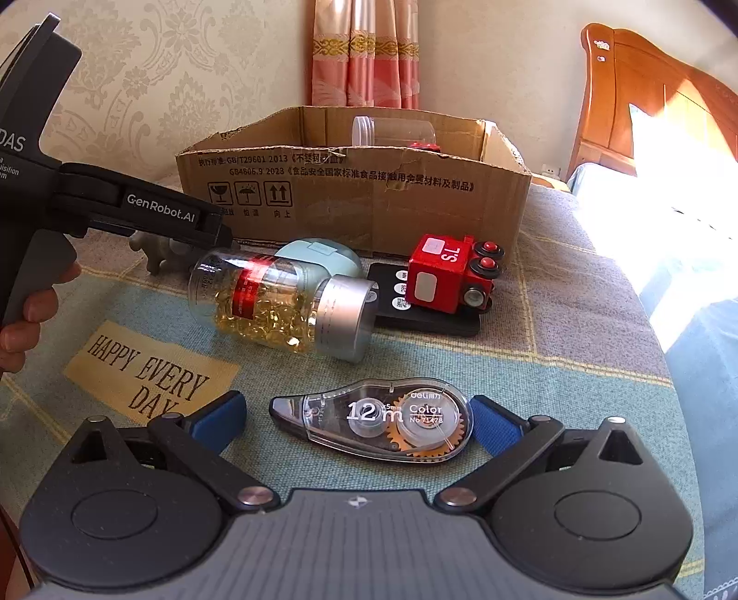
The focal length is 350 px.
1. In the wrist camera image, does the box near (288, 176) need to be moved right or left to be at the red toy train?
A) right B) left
A)
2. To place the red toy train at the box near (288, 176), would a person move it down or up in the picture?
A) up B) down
A)
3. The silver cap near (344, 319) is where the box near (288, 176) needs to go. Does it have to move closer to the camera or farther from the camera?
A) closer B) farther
A)
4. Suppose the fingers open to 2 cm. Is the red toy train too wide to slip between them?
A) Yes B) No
A)
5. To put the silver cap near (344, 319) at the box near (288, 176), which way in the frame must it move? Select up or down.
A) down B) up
B)
